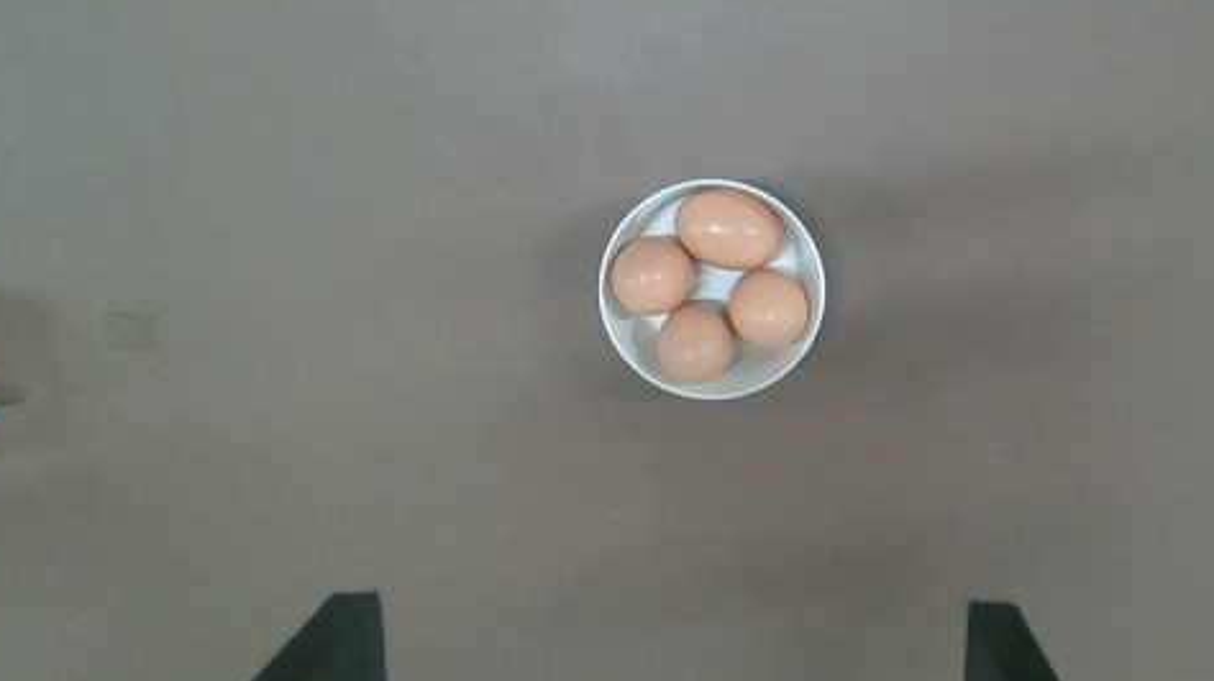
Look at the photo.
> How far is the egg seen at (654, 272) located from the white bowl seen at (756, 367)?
Best guess: 0.078 m.
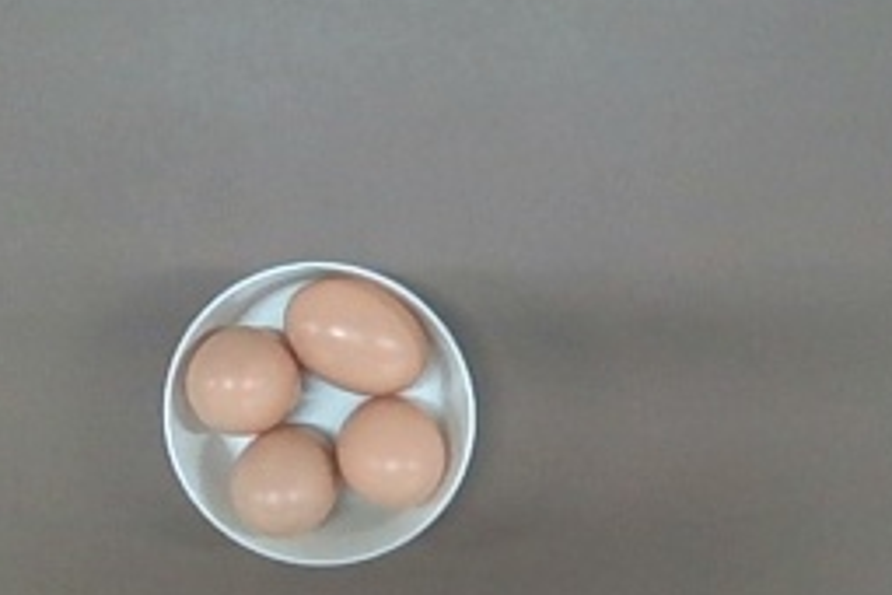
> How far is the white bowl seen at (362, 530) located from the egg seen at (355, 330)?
Best guess: 0.082 m.
